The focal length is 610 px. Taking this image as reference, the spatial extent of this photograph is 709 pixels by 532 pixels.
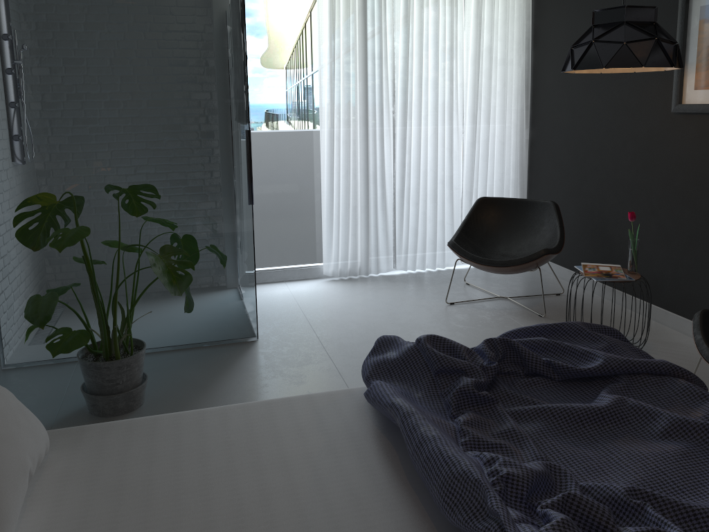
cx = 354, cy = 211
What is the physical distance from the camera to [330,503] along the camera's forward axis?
4.96 feet

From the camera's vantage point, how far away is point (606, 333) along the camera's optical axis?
2.16 meters

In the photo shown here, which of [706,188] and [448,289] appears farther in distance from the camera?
[448,289]

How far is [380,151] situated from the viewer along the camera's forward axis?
493cm

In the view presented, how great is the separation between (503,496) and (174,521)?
2.53 ft

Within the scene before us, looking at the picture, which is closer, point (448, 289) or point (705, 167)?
point (705, 167)

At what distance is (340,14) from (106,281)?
262cm

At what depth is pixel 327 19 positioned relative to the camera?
4688mm

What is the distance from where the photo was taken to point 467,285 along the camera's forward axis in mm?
4782

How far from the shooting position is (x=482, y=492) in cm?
122

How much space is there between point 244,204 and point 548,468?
2.48m

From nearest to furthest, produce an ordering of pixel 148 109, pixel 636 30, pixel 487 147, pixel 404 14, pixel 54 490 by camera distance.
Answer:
pixel 54 490, pixel 636 30, pixel 148 109, pixel 404 14, pixel 487 147

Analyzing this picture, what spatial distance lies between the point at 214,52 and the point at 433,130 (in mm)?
2175

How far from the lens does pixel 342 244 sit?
197 inches

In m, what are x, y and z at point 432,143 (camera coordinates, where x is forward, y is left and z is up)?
(5.05, -0.64, 0.56)

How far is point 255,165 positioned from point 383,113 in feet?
3.63

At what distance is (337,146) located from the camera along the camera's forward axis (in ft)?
15.9

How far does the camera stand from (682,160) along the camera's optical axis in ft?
12.1

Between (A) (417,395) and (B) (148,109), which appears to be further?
(B) (148,109)

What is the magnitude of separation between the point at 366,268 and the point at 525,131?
180 centimetres

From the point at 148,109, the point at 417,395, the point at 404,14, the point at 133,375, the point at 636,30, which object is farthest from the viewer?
the point at 404,14

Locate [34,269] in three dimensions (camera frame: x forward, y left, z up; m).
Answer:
(3.33, 1.74, -0.31)

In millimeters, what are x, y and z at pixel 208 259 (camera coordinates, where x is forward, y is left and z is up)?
(3573, 852, -280)
